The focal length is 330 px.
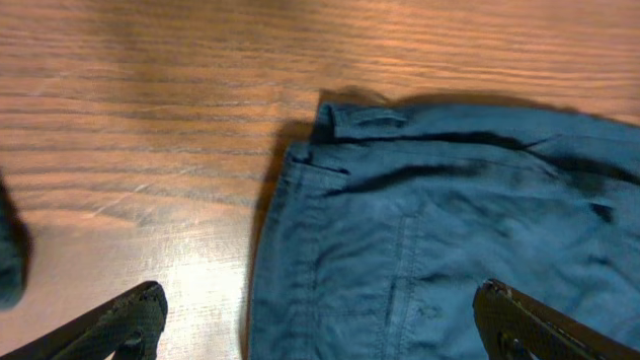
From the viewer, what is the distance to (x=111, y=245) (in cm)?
19.5

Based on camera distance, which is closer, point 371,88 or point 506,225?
point 371,88

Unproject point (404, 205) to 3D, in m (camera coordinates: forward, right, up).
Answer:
(0.231, 0.060, -0.018)

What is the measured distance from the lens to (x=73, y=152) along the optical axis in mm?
183

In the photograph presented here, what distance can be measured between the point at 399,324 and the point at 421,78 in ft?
0.60

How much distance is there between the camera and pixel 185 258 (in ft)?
0.69

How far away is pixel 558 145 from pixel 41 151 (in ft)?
1.21

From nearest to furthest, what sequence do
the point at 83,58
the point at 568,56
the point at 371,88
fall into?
the point at 83,58 < the point at 371,88 < the point at 568,56

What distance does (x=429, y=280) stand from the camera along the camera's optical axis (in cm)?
24.9

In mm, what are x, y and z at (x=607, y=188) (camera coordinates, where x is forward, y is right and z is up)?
(279, 248, -7)

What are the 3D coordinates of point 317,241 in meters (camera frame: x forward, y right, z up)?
(0.221, -0.002, -0.041)

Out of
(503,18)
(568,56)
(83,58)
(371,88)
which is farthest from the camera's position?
(568,56)

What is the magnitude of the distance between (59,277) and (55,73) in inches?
4.51

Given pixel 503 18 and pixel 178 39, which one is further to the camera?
pixel 503 18

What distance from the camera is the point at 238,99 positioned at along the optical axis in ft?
0.67

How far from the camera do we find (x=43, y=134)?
0.18 metres

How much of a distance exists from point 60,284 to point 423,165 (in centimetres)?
23.7

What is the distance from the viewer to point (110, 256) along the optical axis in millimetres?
196

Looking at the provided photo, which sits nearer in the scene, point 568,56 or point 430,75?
point 430,75

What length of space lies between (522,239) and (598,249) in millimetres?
106

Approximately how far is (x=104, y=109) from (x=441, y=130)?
0.697ft

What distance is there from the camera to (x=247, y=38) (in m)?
0.20

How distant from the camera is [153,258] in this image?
7.99 inches
